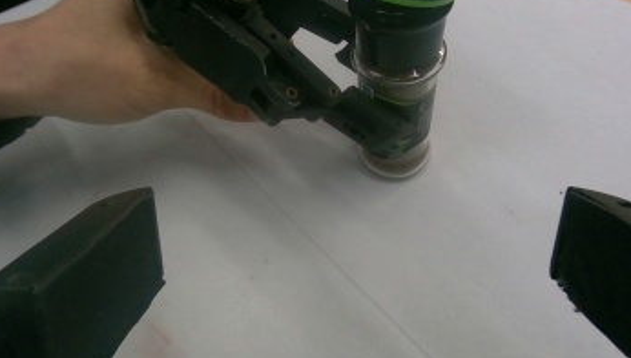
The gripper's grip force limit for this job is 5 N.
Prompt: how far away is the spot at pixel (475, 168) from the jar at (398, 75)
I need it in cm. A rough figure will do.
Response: 9 cm

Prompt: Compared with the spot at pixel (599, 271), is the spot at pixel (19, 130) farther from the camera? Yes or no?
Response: Yes

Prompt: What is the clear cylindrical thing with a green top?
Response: A small glass jar or bottle

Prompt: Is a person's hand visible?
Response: Yes, a hand is visible at the upper left.

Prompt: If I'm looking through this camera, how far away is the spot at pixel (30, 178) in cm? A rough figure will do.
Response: 26 cm

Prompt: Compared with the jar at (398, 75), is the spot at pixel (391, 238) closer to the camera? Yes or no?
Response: No

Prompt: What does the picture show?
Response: A hand and a black mechanical gripper hold a small glass container with a green top over a white surface, with two dark gripper jaws at the sides.

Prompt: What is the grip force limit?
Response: 5 N

